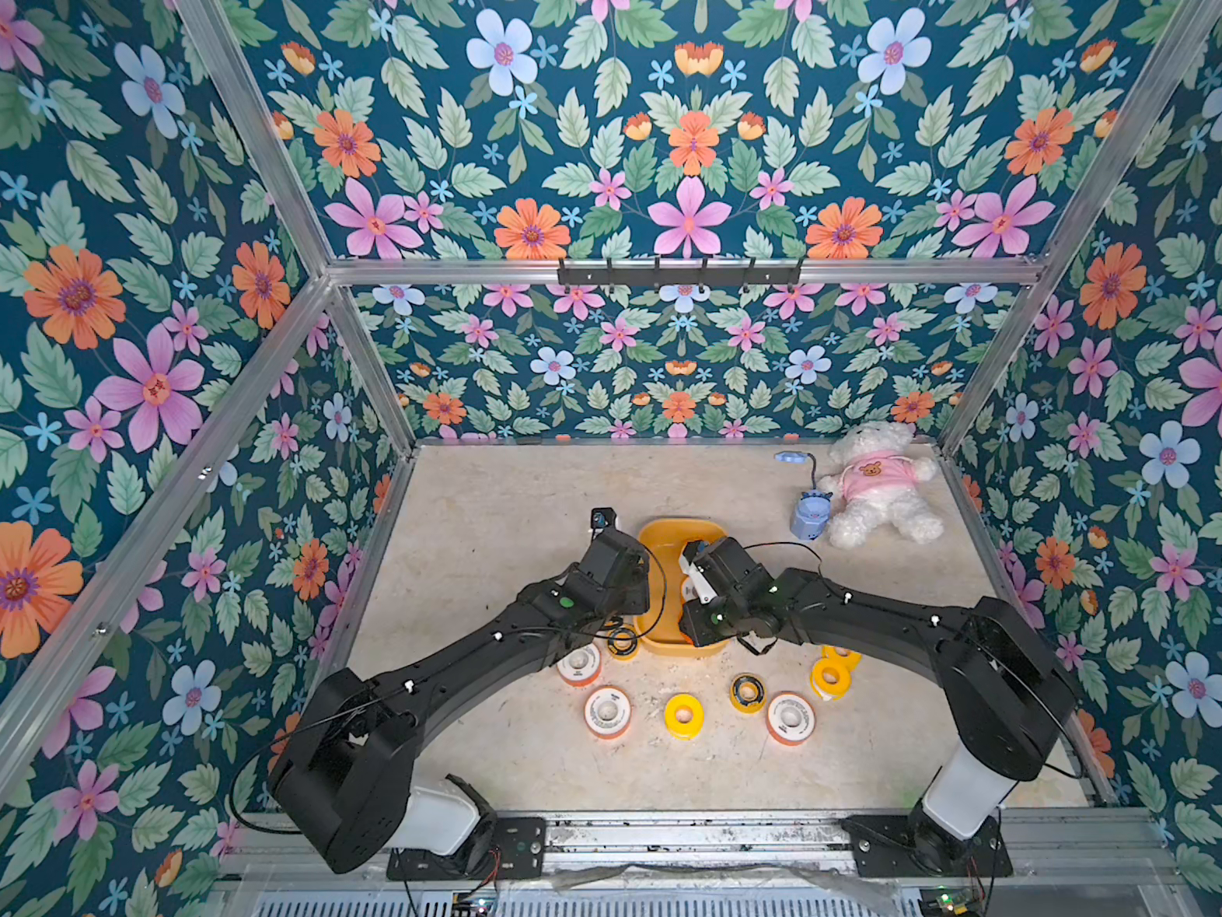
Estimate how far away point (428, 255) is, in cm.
93.7
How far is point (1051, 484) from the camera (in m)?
0.97
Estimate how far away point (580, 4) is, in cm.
68.9
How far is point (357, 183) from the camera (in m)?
0.85
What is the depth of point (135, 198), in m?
0.63
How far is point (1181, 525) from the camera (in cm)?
73.6
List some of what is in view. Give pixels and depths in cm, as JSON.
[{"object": "black hook rail", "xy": [607, 277], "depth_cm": 93.7}, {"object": "white perforated vent panel", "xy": [713, 913], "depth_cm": 71.2}, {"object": "white plush bear pink shirt", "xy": [876, 478], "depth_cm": 105.1}]
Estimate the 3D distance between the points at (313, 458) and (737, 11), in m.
0.90
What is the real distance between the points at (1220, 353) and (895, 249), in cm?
44.4
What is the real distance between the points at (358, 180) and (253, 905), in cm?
99.7
